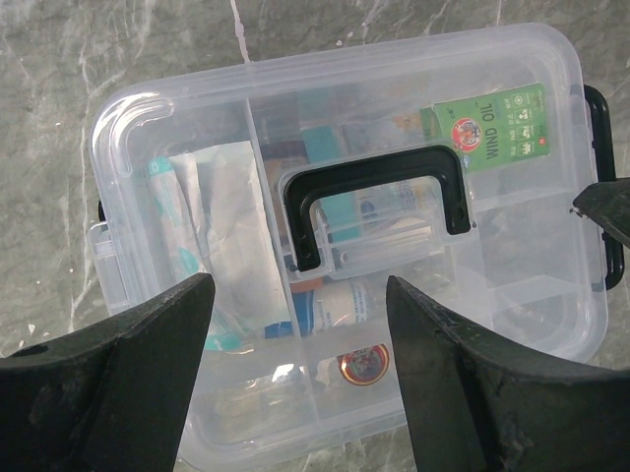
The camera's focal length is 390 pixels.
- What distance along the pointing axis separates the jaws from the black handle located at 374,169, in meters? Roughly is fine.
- 0.04 m in the pointing direction.
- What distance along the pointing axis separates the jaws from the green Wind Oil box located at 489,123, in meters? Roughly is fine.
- 0.07 m in the pointing direction.
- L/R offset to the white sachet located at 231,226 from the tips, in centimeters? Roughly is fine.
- Approximately 4 cm left.
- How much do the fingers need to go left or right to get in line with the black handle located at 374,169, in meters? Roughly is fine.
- 0.02 m right.
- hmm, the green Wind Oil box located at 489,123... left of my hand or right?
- The answer is right.
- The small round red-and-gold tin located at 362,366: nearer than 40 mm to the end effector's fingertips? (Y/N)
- N
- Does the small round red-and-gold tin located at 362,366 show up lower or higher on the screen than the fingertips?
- In the photo, the small round red-and-gold tin located at 362,366 appears lower than the fingertips.
